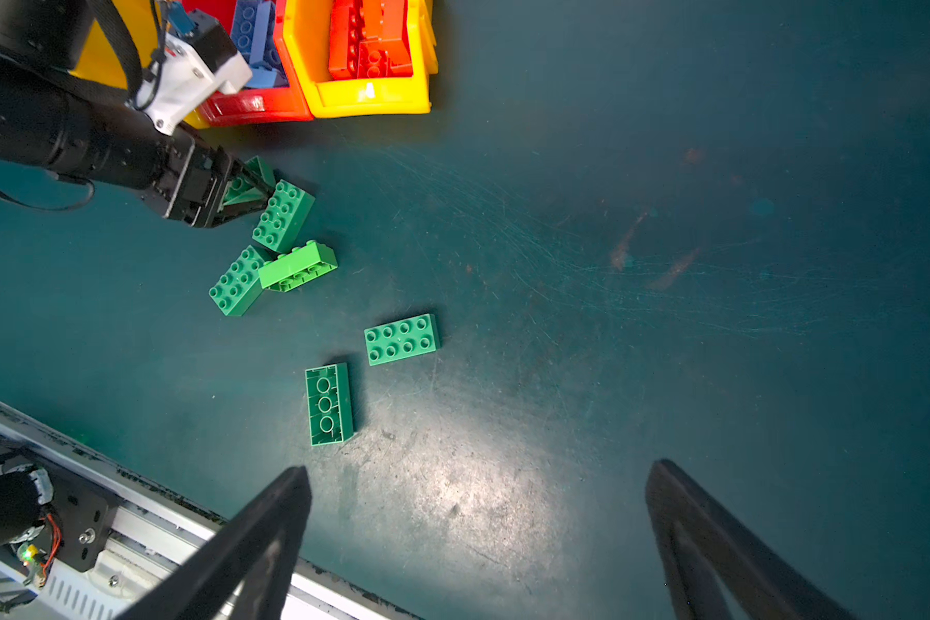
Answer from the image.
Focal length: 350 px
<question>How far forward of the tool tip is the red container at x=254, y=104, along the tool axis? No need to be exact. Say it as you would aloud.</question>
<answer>Three hundred twenty-eight millimetres.</answer>
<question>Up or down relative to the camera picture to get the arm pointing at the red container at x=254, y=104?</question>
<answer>Up.</answer>
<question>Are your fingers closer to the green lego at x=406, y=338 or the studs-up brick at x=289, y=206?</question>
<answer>The green lego.</answer>
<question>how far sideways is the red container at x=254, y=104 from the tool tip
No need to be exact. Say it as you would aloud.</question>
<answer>Left by two hundred four millimetres.</answer>
